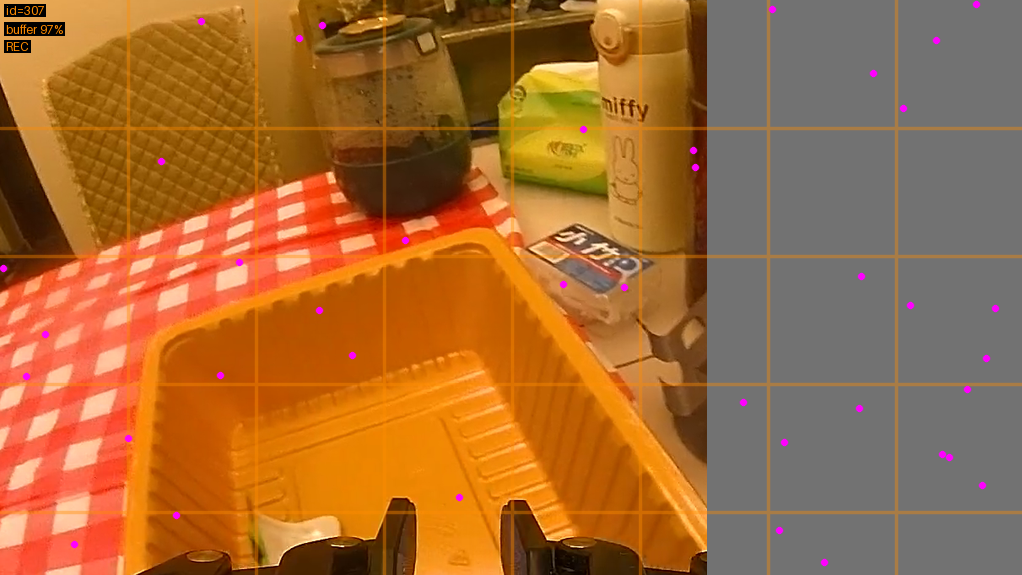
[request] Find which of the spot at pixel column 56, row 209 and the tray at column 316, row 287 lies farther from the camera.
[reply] the spot at pixel column 56, row 209
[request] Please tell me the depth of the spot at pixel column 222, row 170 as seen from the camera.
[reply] Somewhere near 123.4 cm.
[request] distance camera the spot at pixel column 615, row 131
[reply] The spot at pixel column 615, row 131 sits about 38.7 cm away.
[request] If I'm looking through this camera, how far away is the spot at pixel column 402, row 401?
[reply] I'd estimate 35.5 cm.
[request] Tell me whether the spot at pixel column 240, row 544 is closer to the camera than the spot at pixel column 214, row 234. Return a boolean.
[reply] True
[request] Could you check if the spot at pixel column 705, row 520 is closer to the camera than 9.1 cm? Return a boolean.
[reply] False
